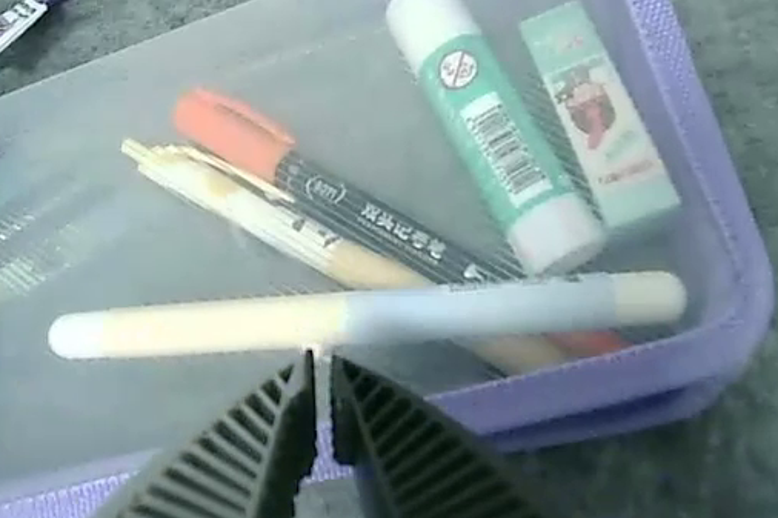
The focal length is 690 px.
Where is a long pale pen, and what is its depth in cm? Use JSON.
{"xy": [357, 315], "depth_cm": 14.5}
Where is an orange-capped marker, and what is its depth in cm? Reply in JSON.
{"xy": [326, 203], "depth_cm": 18.4}
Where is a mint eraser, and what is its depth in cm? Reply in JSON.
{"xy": [597, 114], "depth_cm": 16.8}
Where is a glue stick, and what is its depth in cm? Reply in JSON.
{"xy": [488, 120], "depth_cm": 16.7}
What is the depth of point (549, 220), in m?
0.157
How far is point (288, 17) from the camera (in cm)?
21.2
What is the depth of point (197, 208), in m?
0.194
